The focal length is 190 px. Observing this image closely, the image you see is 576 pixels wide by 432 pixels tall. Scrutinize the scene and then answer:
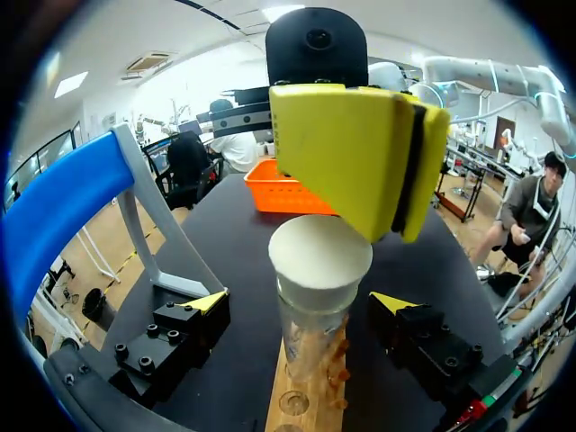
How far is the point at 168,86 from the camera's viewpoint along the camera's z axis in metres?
2.77

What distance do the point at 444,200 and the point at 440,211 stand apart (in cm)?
25.5

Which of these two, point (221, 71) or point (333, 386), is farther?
point (221, 71)

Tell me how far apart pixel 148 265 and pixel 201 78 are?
565.4 cm

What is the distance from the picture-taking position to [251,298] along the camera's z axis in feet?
0.89

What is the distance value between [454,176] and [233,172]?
405.0cm

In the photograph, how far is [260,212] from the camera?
18.01 inches

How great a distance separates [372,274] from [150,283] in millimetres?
410

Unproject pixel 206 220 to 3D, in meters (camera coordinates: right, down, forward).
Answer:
(-0.225, -0.010, 0.439)

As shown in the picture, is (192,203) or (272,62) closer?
(272,62)

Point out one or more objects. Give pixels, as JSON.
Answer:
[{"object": "white stopper", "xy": [319, 259]}]

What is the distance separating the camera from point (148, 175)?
15.2cm

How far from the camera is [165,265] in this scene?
31.8cm

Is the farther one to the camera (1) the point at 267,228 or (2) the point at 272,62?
(1) the point at 267,228

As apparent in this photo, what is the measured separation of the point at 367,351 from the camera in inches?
7.60

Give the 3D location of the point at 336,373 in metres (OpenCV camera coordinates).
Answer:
(0.044, 0.165, 0.164)

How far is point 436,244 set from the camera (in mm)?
341

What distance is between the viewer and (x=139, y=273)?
1213mm
